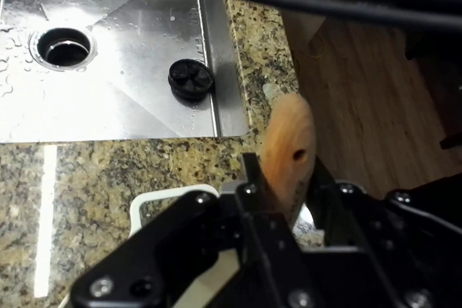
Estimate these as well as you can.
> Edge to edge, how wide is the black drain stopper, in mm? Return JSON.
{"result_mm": 86}
